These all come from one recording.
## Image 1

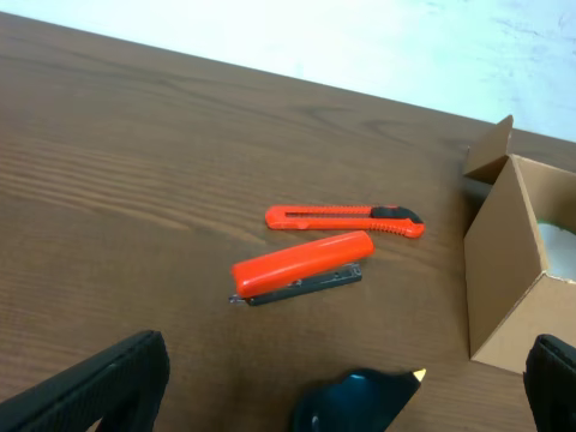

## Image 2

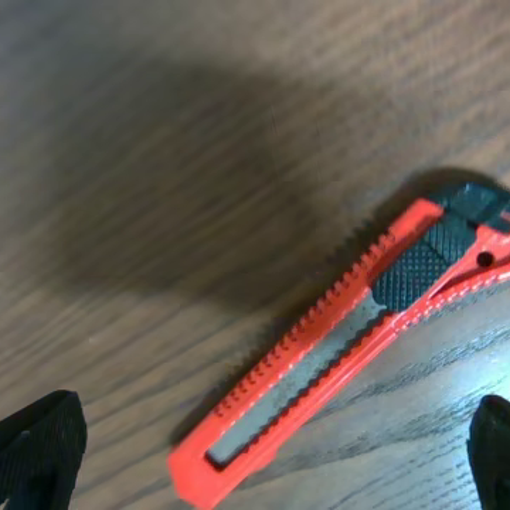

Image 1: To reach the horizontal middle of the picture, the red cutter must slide left.
